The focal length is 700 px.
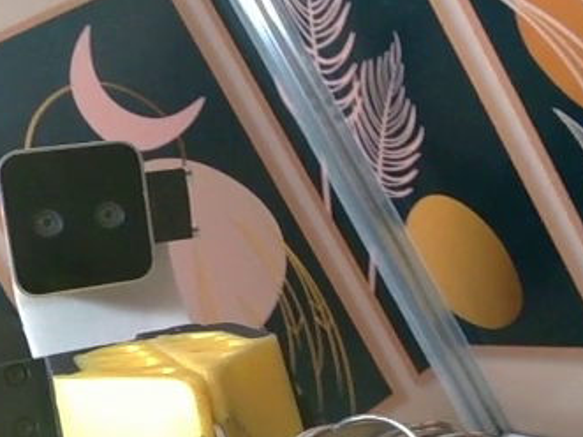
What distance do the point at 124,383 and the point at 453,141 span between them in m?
0.680

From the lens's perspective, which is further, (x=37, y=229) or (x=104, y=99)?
(x=104, y=99)

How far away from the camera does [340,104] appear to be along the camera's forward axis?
89.2 centimetres

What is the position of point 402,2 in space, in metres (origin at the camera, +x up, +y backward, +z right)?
(0.209, -0.729, 0.106)

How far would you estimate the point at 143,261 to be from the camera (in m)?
0.208

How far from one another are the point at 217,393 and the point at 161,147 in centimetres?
73.9

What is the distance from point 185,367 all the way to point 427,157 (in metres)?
0.706

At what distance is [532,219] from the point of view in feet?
2.389

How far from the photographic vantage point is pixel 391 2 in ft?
2.435

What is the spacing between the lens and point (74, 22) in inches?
32.09

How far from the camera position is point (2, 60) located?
77.4 cm

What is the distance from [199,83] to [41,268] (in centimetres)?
69.7

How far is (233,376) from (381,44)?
0.697 meters

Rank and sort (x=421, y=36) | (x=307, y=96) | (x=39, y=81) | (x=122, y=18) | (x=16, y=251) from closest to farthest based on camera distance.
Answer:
1. (x=16, y=251)
2. (x=421, y=36)
3. (x=39, y=81)
4. (x=122, y=18)
5. (x=307, y=96)

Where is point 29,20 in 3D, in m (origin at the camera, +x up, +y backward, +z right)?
(0.227, -0.793, -0.300)

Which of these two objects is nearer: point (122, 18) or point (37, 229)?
point (37, 229)

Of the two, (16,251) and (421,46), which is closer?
(16,251)

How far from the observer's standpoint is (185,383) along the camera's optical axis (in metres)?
0.120

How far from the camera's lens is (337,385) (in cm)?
88.0

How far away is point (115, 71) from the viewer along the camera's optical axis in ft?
2.714

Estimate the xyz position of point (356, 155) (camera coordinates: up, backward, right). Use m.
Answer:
(0.076, -0.906, 0.079)

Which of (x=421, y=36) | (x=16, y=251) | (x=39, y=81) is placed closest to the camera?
(x=16, y=251)

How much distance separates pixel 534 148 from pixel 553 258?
0.392 ft
